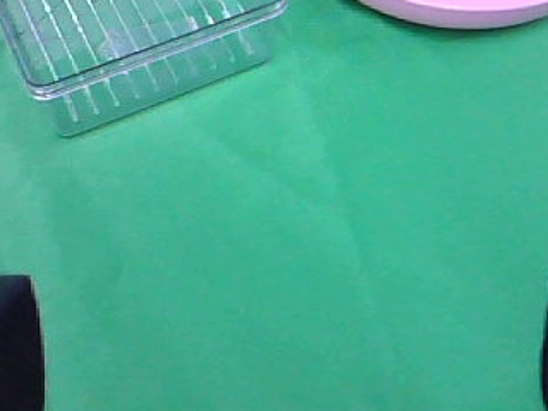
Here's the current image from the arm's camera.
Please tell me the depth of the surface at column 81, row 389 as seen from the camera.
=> Around 36.8 centimetres.
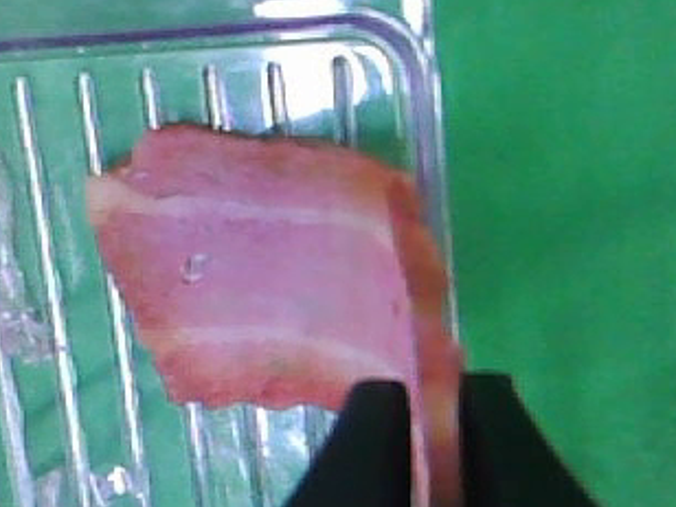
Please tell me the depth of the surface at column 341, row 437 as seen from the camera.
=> Around 10.3 centimetres.
